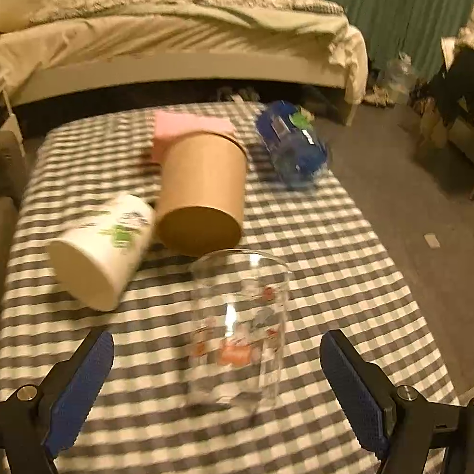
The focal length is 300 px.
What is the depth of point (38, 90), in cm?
103.4
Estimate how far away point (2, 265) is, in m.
0.556
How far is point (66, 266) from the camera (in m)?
0.202
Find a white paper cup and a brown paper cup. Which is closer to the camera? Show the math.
White paper cup: at (94, 258), depth ≈ 18.6 cm
Brown paper cup: at (198, 210), depth ≈ 21.9 cm
Comparison: 18.6 < 21.9
Answer: white paper cup
